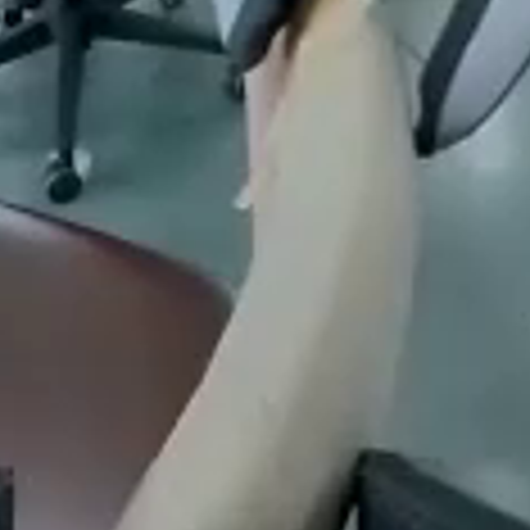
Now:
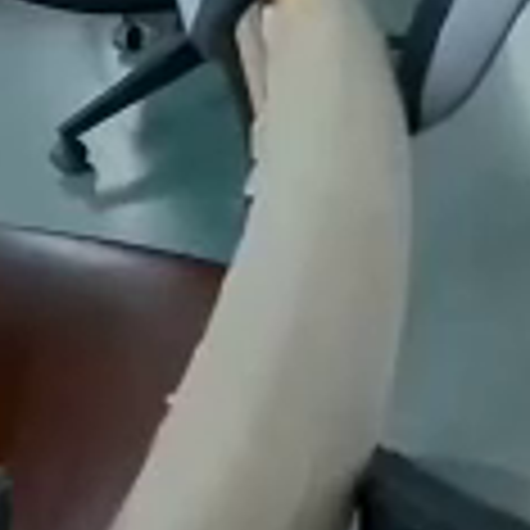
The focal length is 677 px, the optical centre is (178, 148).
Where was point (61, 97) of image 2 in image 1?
out of view
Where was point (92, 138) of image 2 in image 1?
out of view
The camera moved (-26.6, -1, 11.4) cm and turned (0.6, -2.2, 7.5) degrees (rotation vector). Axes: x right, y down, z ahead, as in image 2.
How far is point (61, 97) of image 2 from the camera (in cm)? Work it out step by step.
In image 1: out of view, so can't triangulate
Depth ≈ 142.6 cm
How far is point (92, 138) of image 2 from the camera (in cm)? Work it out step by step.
In image 1: out of view, so can't triangulate
Depth ≈ 130.0 cm
